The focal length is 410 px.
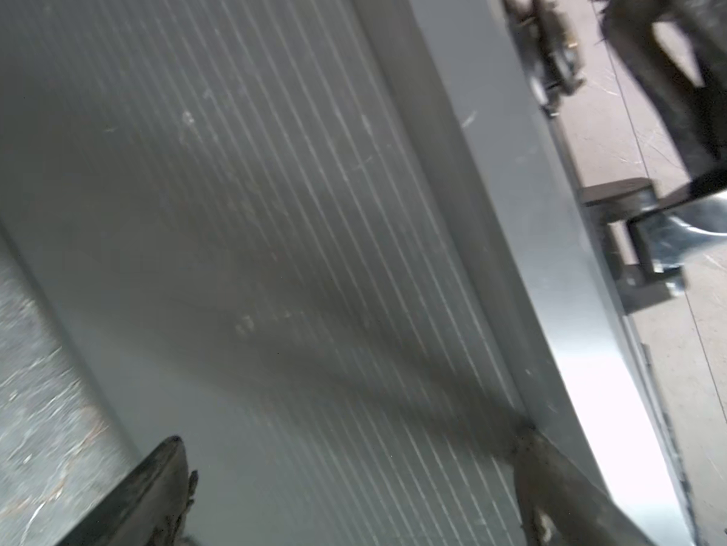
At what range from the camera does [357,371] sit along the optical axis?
0.366 feet

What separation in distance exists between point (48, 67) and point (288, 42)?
8.7 cm

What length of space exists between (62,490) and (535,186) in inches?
9.44

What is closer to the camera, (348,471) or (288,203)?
(288,203)

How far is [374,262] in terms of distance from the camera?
0.309 ft

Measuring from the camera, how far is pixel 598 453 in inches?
3.53

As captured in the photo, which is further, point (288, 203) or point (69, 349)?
point (69, 349)

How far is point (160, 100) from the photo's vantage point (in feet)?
0.327

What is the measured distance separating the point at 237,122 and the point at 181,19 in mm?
24

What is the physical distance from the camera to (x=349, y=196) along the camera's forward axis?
8.9 centimetres

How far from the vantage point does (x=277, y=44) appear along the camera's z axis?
0.079 meters

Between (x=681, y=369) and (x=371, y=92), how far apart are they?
846 mm

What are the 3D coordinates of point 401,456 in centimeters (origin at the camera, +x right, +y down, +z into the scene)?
(1.0, 4.6, 11.6)

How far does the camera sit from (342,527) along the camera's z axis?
140mm

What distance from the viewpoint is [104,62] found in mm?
103

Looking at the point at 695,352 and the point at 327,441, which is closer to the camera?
the point at 327,441

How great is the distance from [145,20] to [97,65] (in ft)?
0.083

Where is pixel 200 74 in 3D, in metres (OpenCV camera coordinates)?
(-0.038, -0.043, 0.090)

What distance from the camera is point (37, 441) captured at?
0.633ft

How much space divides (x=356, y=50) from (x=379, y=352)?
66mm

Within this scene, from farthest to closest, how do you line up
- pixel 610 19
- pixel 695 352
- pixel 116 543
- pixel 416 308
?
pixel 695 352
pixel 610 19
pixel 416 308
pixel 116 543

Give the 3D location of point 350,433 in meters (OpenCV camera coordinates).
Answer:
(-0.004, 0.043, 0.122)

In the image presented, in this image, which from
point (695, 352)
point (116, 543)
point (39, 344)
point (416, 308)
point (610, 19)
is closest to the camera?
point (116, 543)
